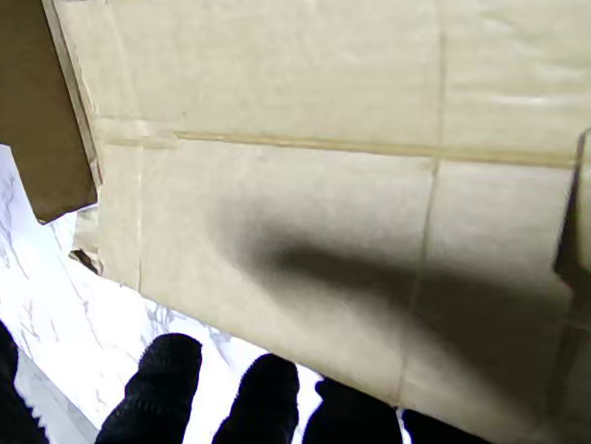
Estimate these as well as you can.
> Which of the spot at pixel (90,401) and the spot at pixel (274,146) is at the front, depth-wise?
The spot at pixel (274,146)
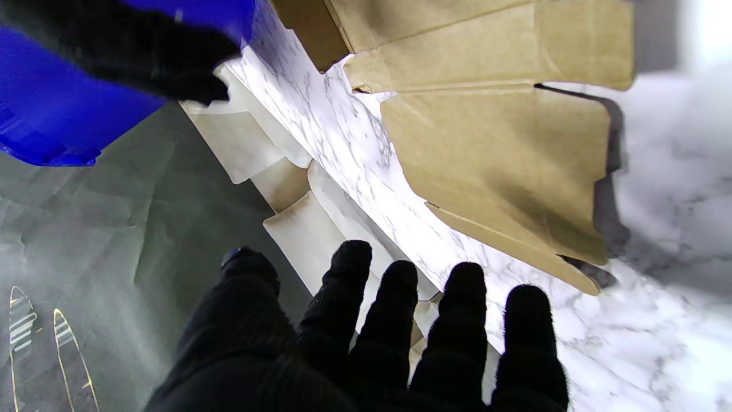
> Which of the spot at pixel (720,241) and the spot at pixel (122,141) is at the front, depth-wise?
The spot at pixel (720,241)
